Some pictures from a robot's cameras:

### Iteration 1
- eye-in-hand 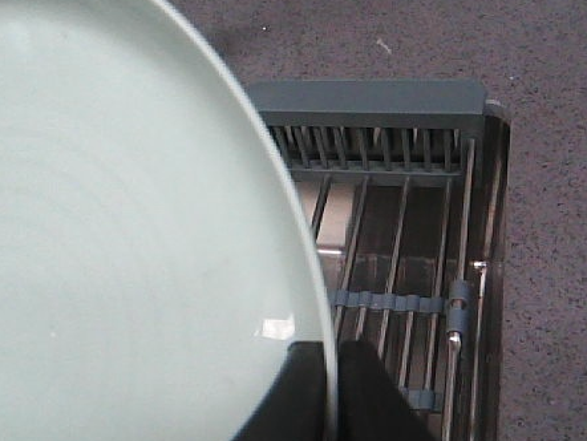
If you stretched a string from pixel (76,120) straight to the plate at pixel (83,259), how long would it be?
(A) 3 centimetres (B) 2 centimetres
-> A

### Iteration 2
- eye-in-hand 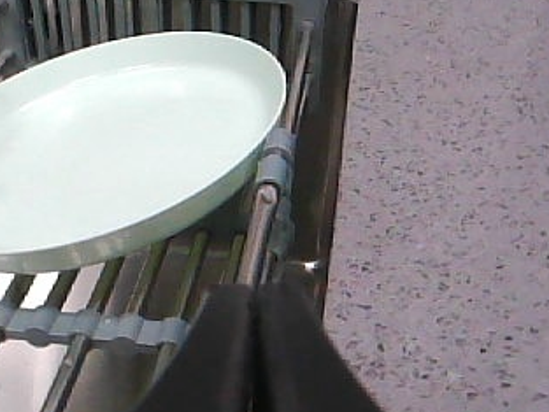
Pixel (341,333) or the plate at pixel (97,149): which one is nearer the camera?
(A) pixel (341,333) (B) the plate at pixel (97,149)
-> A
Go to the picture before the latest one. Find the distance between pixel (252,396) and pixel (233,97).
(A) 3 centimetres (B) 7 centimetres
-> B

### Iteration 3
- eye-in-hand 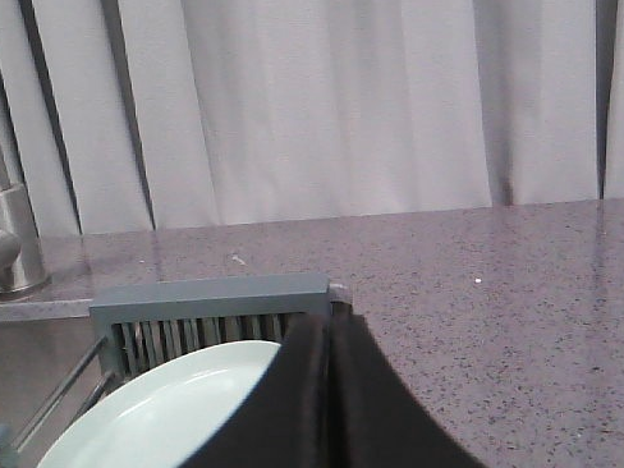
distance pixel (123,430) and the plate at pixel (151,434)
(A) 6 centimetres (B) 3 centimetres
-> B
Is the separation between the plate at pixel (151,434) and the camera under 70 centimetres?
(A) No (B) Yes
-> B
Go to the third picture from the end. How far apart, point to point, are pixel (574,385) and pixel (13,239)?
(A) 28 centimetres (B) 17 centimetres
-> A
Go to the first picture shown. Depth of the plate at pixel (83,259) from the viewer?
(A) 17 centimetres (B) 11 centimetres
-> A
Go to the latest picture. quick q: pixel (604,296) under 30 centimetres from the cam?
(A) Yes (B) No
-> B
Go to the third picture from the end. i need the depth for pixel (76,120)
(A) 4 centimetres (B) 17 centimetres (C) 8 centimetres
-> B
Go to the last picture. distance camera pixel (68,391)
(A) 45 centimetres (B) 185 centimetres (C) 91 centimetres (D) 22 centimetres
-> A
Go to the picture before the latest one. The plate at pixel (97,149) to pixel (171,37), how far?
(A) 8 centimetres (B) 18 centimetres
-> A
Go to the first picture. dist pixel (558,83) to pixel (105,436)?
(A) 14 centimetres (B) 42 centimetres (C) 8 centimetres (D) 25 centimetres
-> B
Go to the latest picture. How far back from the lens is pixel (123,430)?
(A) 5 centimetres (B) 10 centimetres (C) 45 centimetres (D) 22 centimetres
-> C
